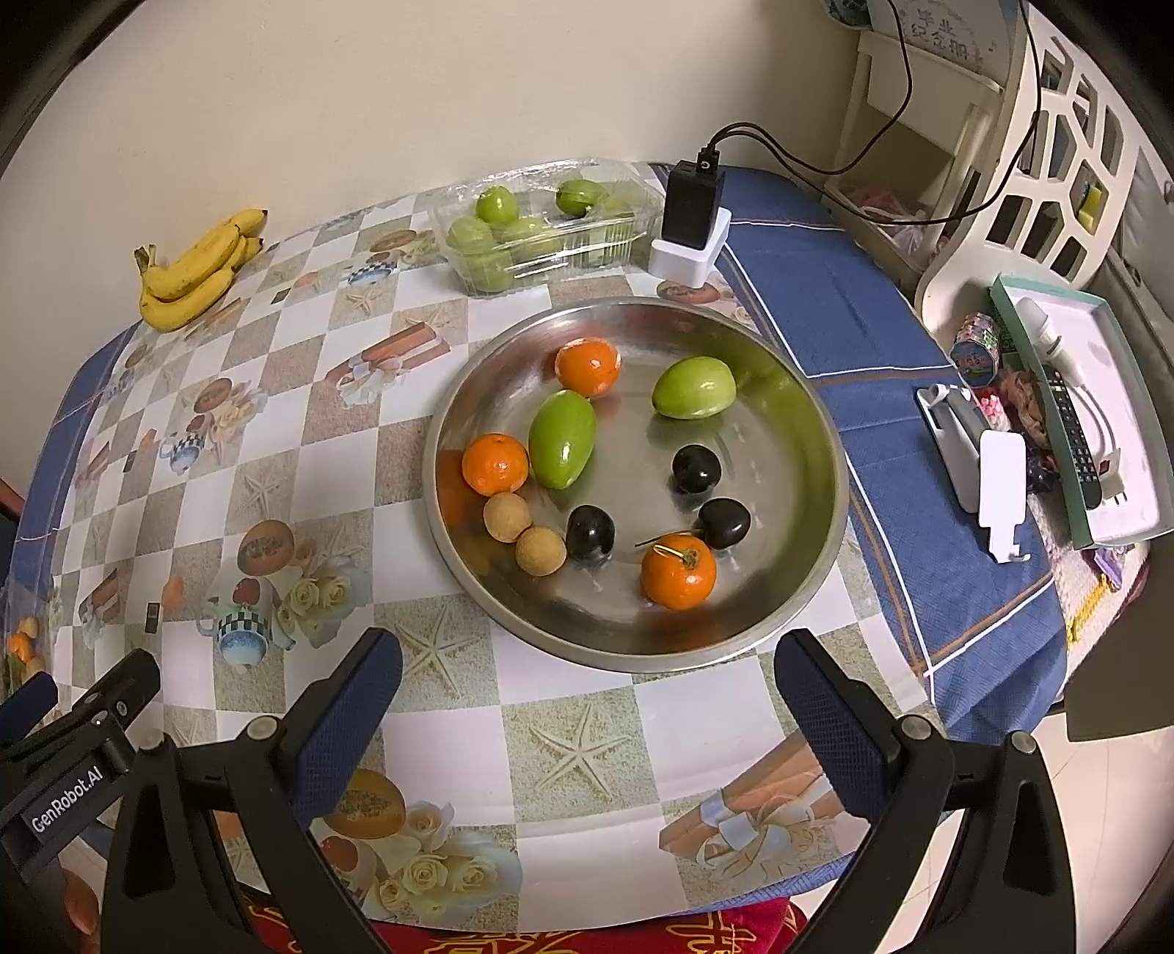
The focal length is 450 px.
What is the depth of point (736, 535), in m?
0.222
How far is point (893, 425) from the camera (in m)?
0.273
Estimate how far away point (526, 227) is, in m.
0.314
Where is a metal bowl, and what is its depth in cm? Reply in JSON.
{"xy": [776, 442], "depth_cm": 26.0}
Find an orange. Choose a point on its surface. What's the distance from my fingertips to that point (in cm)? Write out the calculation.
Where the fingertips would meet: at (588, 628), depth ≈ 12.9 cm
Orange: at (495, 465), depth ≈ 23.1 cm
Ahead = object depth - fingertip depth = 23.1 - 12.9 = 10.2 cm
Right of the fingertips ≈ -4.7 cm
Down from the fingertips ≈ -5.7 cm
Distance = √(ahead² + right² + down²) = √(10.2² + (-4.7)² + (-5.7)²) = 12.6 cm
